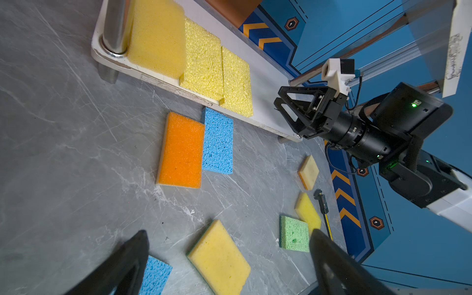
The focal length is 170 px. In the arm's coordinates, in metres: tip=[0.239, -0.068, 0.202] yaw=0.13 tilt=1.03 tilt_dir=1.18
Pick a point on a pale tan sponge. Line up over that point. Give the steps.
Pale tan sponge: pixel (156, 49)
Going straight down, the gripper lands at: (139, 225)
Error right in the image ≈ -0.037 m (measured in the arm's xy plane; from this camera angle, the point appears right of the landing spot)
Error up in the image ≈ 0.197 m
Image right, in the arm's axes = (cos(yaw), sin(yaw)) = (cos(0.13), sin(0.13)) = (0.992, 0.130)
Image up, in the arm's axes = (-sin(yaw), cos(yaw)) = (-0.130, 0.992)
Move = error right · image right + error up · image up = -0.037 · (0.992, 0.130) + 0.197 · (-0.130, 0.992) = (-0.062, 0.191) m
New position = tip + move = (0.239, -0.068) + (-0.062, 0.191) = (0.177, 0.123) m
Distance to move = √((-0.062)² + 0.191²) = 0.201 m
Lined up before the move (within 0.02 m)? 0.201 ≥ 0.02, so no
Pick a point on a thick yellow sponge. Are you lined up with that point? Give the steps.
Thick yellow sponge: pixel (215, 256)
Going straight down, the gripper lands at: (139, 225)
Error right in the image ≈ 0.119 m
Error up in the image ≈ -0.048 m
Image right, in the arm's axes = (cos(yaw), sin(yaw)) = (cos(0.13), sin(0.13)) = (0.992, 0.130)
Image up, in the arm's axes = (-sin(yaw), cos(yaw)) = (-0.130, 0.992)
Move = error right · image right + error up · image up = 0.119 · (0.992, 0.130) + (-0.048) · (-0.130, 0.992) = (0.124, -0.032) m
New position = tip + move = (0.239, -0.068) + (0.124, -0.032) = (0.363, -0.100) m
Distance to move = √(0.124² + (-0.032)²) = 0.128 m
Lined up (within 0.02 m)? 0.128 ≥ 0.02, so no
